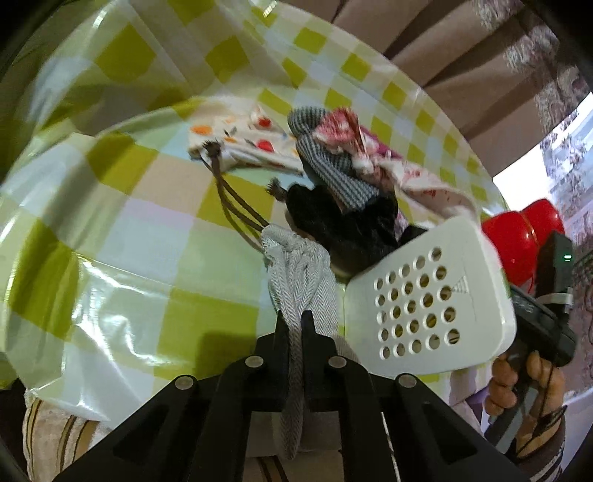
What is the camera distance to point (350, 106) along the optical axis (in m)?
0.379

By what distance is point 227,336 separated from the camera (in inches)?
4.90

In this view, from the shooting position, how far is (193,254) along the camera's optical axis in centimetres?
13.8

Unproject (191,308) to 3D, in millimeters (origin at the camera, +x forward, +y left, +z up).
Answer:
(122, 59, -32)

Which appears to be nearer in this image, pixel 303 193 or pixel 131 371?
pixel 131 371

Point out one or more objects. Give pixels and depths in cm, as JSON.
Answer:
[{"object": "grey herringbone drawstring pouch", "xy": [300, 267], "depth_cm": 14.4}, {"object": "checked tablecloth", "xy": [148, 240], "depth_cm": 12.5}, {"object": "white perforated box", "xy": [426, 296], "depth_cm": 11.5}]

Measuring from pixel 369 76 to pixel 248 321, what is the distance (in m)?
0.510

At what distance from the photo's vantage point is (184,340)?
112mm

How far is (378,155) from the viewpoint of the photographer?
201mm

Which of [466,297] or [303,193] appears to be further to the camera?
[303,193]

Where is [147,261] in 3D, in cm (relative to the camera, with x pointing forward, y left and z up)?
(12.0, 8.9, -0.5)

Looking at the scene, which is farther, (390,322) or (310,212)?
(310,212)

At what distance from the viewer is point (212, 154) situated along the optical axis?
171 mm

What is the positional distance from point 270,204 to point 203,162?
7.0cm

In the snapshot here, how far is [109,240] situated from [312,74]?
17.03 inches

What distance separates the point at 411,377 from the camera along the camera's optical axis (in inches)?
2.66

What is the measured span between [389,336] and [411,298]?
2.8cm

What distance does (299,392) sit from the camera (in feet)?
0.317
